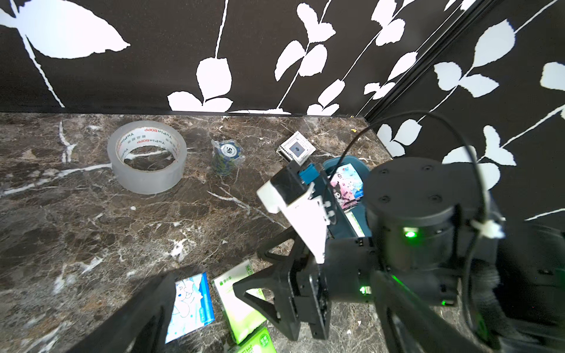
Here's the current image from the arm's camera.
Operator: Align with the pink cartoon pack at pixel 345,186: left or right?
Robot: right
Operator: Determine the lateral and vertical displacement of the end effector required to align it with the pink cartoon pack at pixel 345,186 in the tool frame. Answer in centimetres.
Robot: 13.9 centimeters to the right, then 12.2 centimeters down
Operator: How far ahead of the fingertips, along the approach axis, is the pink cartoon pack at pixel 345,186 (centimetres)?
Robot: 29.0 centimeters
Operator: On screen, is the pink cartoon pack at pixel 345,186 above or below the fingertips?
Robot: above
